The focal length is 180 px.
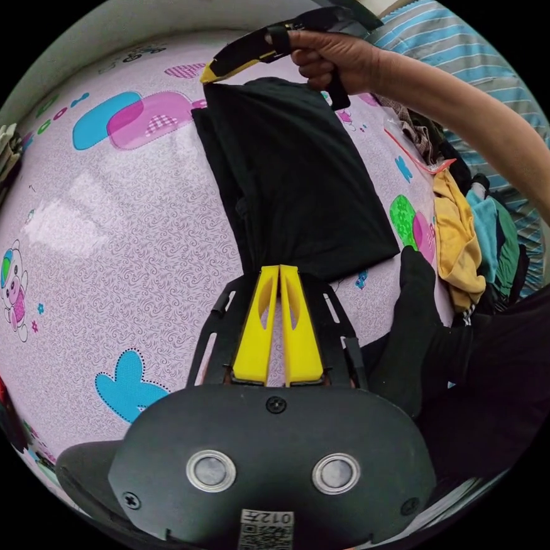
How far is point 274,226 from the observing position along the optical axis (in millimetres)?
232

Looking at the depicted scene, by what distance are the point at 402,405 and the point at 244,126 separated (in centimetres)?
49.9

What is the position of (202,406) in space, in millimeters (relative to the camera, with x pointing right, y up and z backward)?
(-23, -43, -45)

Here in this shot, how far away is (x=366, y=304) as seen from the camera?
288 millimetres

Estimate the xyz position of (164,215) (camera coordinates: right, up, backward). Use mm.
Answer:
(-142, 76, -192)

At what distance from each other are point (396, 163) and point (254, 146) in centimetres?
47.7

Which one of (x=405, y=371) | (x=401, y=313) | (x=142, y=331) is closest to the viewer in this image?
(x=142, y=331)

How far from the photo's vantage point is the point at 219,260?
0.699ft

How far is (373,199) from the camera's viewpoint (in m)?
0.303

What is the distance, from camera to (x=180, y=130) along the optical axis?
0.201 m

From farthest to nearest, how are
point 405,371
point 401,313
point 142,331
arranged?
point 401,313 → point 405,371 → point 142,331

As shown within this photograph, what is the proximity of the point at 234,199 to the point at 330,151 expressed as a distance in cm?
21.8

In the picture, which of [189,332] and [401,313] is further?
[401,313]

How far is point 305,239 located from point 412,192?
477 mm

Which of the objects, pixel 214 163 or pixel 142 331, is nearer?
pixel 142 331

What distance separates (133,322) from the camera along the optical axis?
0.553ft

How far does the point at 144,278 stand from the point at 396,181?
0.606m

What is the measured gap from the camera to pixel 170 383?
17.5 centimetres

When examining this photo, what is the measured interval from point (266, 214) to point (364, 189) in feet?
0.710

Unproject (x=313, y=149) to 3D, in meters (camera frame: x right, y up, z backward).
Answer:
(0.070, 0.222, -0.265)

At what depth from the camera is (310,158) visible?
0.261 m

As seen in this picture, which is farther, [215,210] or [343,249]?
[343,249]

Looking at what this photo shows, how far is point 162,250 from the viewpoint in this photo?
0.620 feet
